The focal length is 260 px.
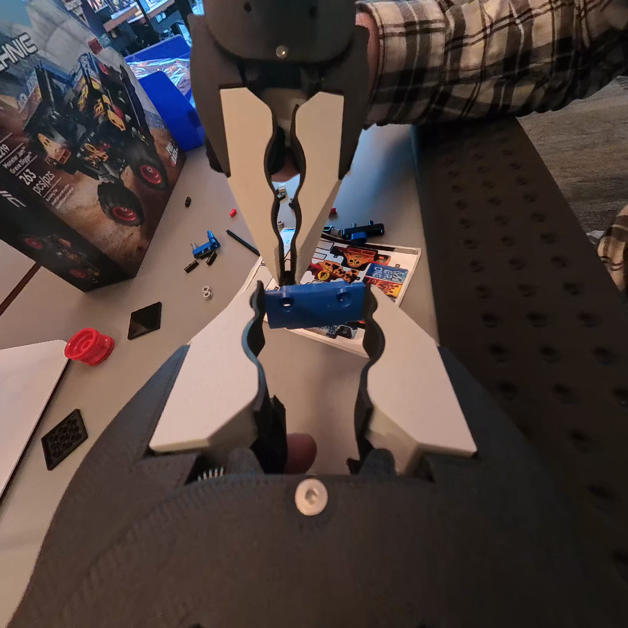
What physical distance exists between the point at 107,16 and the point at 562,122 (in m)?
2.92

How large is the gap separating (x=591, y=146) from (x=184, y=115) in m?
1.75

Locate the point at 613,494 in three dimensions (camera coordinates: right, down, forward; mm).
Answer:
(125, 75, 110)

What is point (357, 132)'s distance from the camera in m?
0.14

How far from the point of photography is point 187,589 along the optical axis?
0.128 ft

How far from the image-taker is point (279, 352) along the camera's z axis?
0.21m

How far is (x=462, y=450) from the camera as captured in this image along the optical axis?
60 millimetres

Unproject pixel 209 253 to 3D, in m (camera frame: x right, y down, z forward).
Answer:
(-0.115, -0.066, 0.291)

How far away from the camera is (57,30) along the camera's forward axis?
254mm

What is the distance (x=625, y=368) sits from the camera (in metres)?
0.13

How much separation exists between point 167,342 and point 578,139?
1.93m

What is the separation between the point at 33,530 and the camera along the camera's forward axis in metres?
0.18

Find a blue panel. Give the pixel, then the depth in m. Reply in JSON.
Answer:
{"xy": [314, 305], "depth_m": 0.148}

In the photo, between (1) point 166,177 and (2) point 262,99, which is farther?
(1) point 166,177

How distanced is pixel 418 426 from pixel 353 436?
0.11 m

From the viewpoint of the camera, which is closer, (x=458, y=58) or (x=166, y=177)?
(x=458, y=58)

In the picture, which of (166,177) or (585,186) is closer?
(166,177)

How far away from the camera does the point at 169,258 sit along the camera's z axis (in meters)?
0.31
